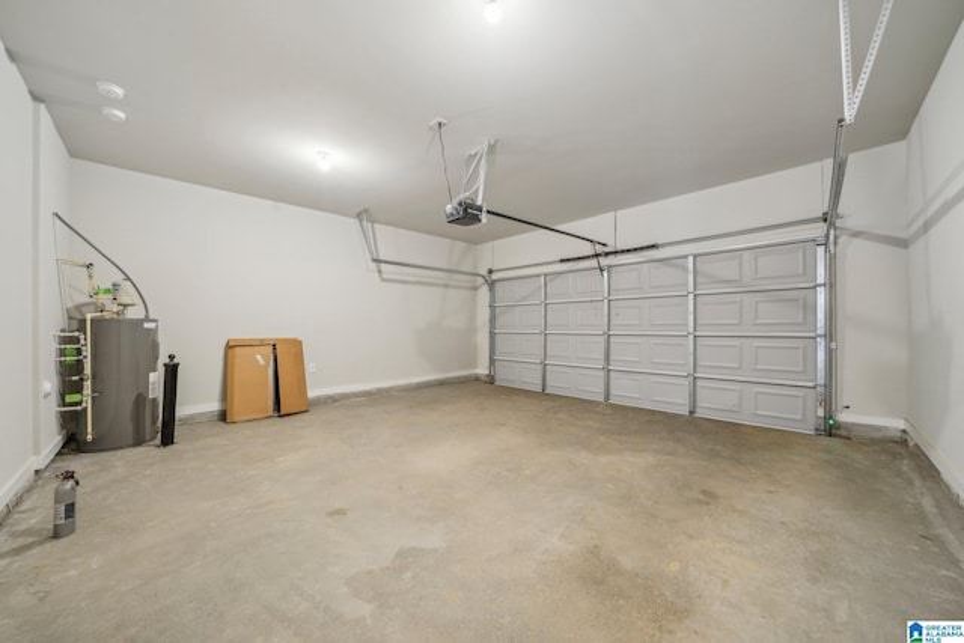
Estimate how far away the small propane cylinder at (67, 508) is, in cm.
185.4
